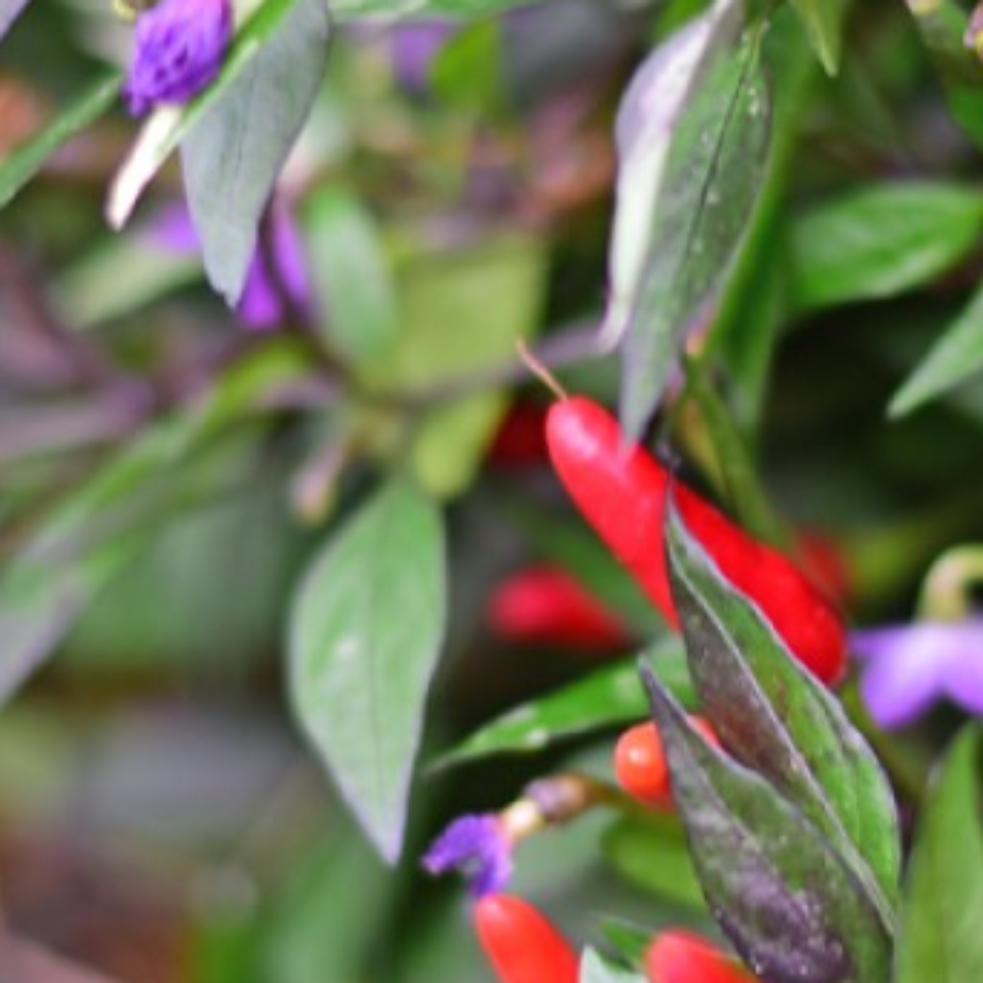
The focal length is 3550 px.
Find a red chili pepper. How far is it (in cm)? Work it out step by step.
Pixel: (639, 524)
Endpoints: (550, 429), (846, 659)
Size in pixels = sqrt((846 - 550)^2 + (659 - 429)^2) = 375 px
Real size ≈ 2.7 cm
Distance from the camera = focal length * real size / size in pixels = 3550 * 2.7 / 375 = 25.6 cm
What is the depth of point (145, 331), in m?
0.386
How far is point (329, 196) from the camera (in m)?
0.343
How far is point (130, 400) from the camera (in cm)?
34.7
